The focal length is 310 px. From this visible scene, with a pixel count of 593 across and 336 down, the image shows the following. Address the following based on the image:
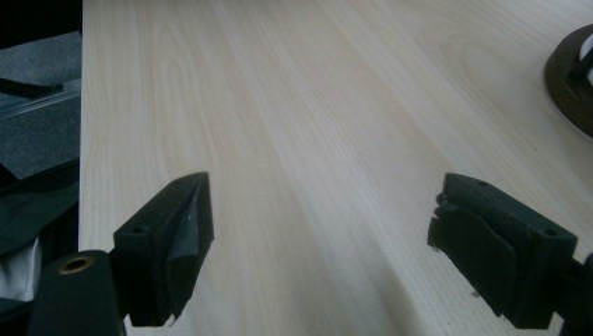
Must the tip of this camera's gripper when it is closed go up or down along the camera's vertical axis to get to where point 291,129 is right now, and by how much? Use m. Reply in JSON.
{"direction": "up", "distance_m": 0.029}

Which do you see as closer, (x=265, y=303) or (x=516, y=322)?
(x=516, y=322)

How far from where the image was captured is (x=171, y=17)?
0.826ft

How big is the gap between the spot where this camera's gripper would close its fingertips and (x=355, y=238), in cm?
4.4

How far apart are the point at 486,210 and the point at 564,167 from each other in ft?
0.385

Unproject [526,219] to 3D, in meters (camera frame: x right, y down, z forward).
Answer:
(0.052, 0.011, 0.067)

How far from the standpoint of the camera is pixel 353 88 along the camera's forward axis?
19.4 cm

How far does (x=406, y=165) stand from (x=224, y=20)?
0.610ft

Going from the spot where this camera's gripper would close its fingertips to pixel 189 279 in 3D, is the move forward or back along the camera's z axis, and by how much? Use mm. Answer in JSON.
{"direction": "back", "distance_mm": 37}

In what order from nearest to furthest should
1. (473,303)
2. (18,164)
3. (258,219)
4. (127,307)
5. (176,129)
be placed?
(127,307) < (473,303) < (258,219) < (176,129) < (18,164)

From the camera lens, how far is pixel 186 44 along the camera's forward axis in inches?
9.08

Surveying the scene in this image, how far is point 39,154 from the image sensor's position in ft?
3.394

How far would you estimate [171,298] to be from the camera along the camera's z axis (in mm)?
68

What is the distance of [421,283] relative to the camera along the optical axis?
5.07 inches

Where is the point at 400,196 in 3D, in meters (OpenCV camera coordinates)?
(0.052, 0.014, 0.151)

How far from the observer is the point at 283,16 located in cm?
24.2

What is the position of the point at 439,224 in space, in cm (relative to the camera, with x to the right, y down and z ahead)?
(4.5, 1.8, 9.5)

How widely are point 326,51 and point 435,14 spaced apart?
3.61 inches

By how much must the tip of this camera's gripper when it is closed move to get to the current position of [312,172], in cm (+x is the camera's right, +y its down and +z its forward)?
(0.0, -0.4, 5.0)

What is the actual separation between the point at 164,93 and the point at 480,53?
214 millimetres

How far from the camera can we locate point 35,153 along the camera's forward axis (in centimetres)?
103.8

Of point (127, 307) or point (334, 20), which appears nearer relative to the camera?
point (127, 307)

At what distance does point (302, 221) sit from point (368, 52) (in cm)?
13.3

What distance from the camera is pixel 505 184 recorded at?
0.494 ft

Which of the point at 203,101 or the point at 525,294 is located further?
the point at 203,101

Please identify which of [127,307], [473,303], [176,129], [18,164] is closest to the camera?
[127,307]

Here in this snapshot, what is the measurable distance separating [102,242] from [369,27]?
221 mm
